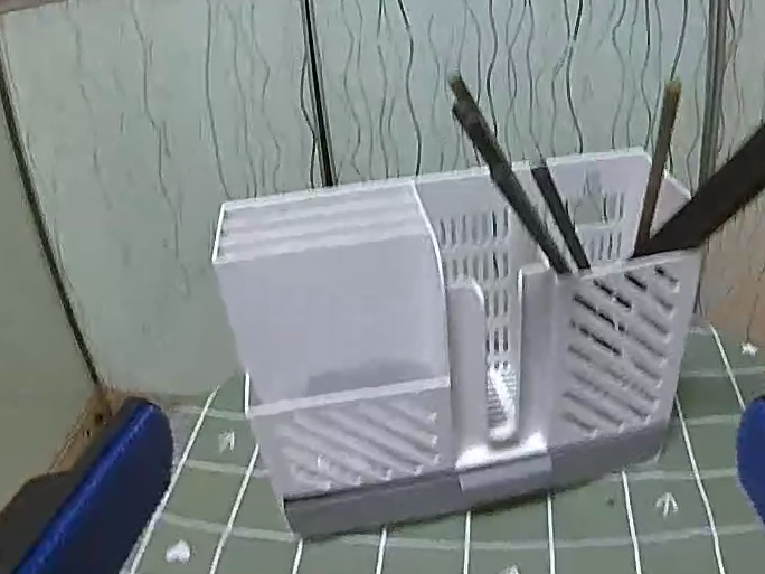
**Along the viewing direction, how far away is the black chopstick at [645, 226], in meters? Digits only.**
0.34

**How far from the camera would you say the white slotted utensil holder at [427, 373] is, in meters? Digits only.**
0.34

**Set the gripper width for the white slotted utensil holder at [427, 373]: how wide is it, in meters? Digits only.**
0.24

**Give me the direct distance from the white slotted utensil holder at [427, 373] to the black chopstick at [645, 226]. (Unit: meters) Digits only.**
0.13

